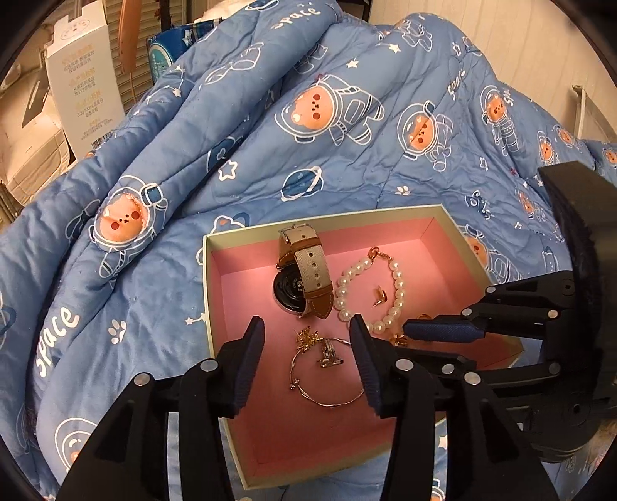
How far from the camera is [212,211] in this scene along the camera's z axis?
0.211 meters

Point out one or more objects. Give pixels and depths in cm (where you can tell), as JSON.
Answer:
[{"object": "blue quilt", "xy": [347, 154], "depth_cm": 24.2}, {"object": "bangle", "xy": [327, 380]}]

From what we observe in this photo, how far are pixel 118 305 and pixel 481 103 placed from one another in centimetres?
52.2

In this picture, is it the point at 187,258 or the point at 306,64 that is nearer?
the point at 187,258

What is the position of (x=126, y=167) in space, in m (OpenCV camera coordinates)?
(-0.163, -0.082, 0.153)

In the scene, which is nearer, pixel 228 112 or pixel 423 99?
pixel 228 112

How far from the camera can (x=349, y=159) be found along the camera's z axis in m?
0.245

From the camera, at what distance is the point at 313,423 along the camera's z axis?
4.97 inches

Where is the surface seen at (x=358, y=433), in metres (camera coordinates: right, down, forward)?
(0.033, 0.115, 0.123)

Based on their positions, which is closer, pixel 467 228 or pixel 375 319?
pixel 375 319

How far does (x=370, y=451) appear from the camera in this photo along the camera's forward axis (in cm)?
11.4

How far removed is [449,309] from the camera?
182 mm

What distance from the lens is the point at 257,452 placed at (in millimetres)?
110

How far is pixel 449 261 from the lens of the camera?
189mm

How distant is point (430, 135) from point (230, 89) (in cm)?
24.1

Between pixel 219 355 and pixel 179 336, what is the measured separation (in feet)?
0.269

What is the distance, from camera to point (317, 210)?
0.226 m

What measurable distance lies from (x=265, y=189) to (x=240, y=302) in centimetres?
12.0
